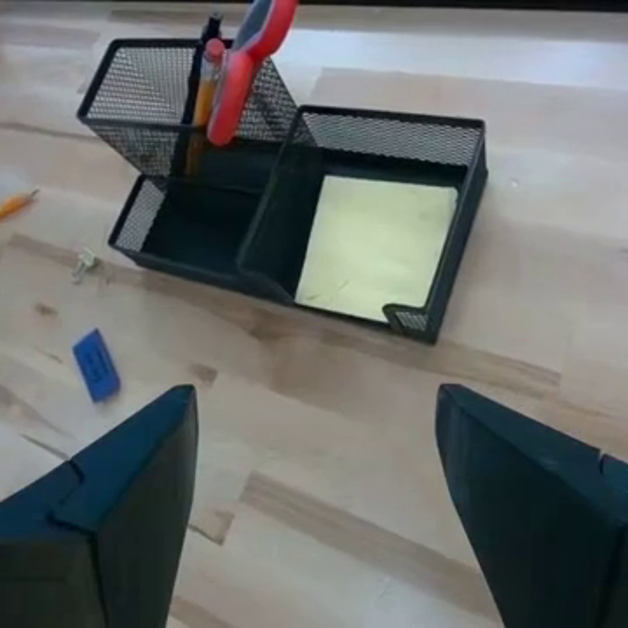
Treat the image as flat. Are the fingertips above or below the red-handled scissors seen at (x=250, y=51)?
Below

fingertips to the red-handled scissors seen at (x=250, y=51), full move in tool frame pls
2.3 centimetres left, then 7.5 centimetres up, then 17.2 centimetres forward

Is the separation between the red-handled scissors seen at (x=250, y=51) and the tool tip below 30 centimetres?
Yes

